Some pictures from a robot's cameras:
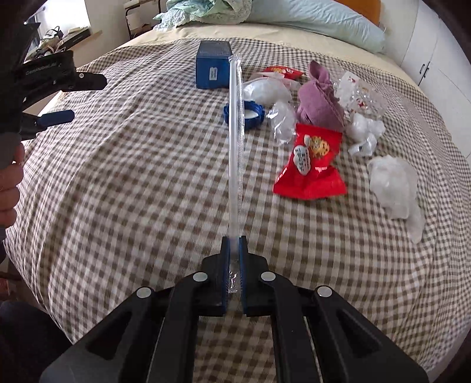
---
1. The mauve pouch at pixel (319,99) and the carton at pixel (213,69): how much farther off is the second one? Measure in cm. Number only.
6.2
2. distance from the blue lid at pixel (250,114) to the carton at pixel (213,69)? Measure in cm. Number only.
10.4
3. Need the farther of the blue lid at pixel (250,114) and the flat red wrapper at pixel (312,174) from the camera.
blue lid
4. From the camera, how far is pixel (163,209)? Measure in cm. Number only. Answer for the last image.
14.5
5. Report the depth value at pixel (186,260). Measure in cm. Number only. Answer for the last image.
12.3
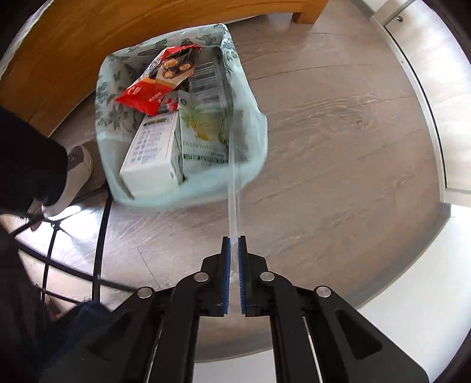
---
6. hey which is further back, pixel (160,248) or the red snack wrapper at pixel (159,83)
pixel (160,248)
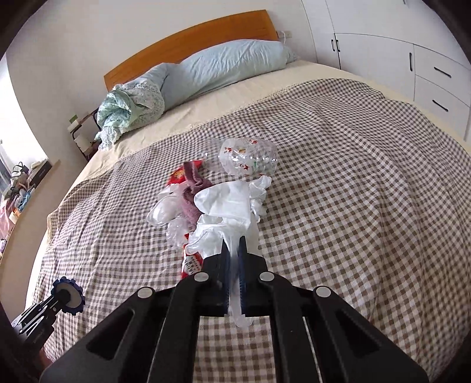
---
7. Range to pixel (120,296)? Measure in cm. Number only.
20.8
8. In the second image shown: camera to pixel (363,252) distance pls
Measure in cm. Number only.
43.2
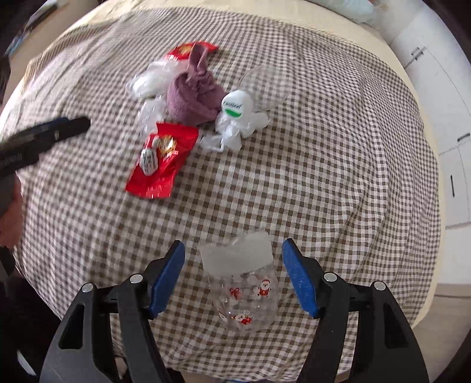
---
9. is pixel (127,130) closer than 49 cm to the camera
Yes.
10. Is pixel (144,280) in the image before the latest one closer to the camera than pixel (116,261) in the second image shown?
Yes.
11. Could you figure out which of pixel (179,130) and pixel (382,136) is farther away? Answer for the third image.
pixel (179,130)
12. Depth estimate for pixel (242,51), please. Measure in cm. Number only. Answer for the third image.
81.8
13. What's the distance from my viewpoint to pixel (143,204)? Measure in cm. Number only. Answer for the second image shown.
22.0
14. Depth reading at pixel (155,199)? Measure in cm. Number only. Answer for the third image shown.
37.9
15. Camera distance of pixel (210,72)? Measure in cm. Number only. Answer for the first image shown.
23.5
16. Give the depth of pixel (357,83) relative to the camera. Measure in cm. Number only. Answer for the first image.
19.5
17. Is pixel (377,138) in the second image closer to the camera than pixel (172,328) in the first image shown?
No.
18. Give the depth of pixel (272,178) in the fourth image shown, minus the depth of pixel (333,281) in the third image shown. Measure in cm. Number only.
5.4
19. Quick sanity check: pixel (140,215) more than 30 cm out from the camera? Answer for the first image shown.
No.
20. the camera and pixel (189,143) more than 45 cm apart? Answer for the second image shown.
No.
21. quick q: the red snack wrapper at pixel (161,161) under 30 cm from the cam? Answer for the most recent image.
Yes.
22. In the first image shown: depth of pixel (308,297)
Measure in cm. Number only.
6.3
